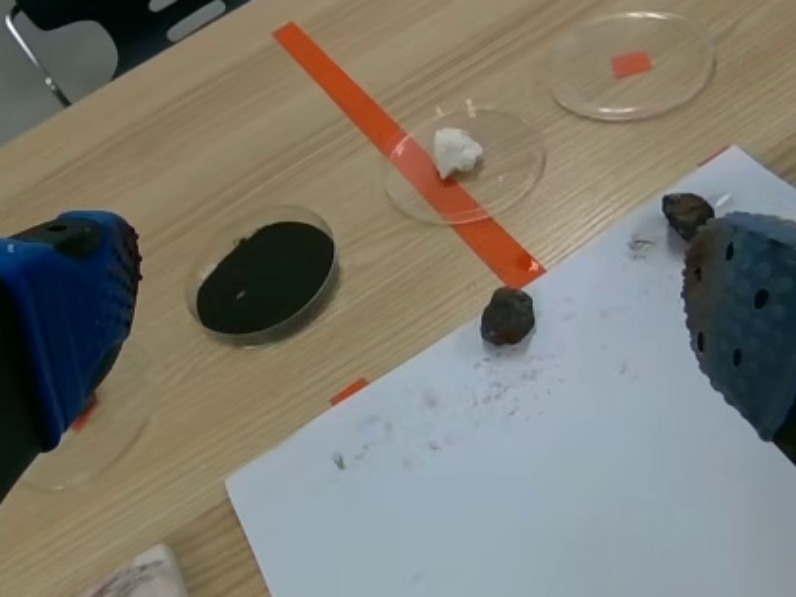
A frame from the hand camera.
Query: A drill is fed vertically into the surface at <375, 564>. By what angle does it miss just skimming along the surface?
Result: Roughly 89°
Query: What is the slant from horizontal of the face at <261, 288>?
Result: Roughly 3°
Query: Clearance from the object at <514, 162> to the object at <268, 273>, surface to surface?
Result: Roughly 39 millimeters
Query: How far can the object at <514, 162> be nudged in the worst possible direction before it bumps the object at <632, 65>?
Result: Roughly 24 millimeters
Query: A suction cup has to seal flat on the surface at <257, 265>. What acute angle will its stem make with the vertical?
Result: Roughly 2°
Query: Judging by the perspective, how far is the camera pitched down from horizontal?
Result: Roughly 52°
